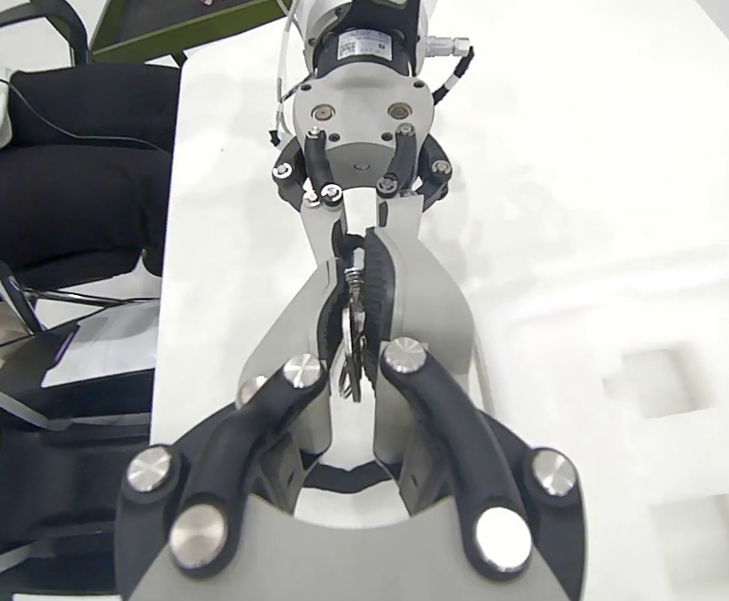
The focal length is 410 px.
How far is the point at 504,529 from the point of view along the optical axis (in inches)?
2.41

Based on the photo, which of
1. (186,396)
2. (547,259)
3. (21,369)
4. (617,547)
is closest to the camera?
(617,547)

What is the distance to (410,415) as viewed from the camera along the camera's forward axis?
85 mm

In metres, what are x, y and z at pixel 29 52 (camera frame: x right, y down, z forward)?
(-1.574, -1.144, 1.679)

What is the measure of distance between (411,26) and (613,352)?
23.8cm

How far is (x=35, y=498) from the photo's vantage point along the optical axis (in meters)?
0.618

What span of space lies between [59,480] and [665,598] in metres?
0.787

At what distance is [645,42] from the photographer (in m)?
0.354

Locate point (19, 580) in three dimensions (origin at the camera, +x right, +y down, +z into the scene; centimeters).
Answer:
(-51.4, 42.0, 58.6)

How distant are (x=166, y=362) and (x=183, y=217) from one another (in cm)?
16.1

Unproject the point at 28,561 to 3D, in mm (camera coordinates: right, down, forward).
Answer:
(-529, 413, 622)

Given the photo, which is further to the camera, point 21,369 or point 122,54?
point 122,54

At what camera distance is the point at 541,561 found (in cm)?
6.0

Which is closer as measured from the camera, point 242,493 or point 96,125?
point 242,493

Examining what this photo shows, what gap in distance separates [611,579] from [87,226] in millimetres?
713

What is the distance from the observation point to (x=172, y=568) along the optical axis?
0.191 feet

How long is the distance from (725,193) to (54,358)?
0.970 meters

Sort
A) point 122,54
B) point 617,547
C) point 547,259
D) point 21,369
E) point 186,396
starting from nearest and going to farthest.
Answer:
point 617,547
point 547,259
point 186,396
point 21,369
point 122,54

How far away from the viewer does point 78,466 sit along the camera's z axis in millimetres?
655

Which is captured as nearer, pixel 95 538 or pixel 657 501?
pixel 657 501

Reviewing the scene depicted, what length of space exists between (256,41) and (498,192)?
0.397 m

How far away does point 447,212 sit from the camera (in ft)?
1.169

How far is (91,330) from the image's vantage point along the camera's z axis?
0.727m
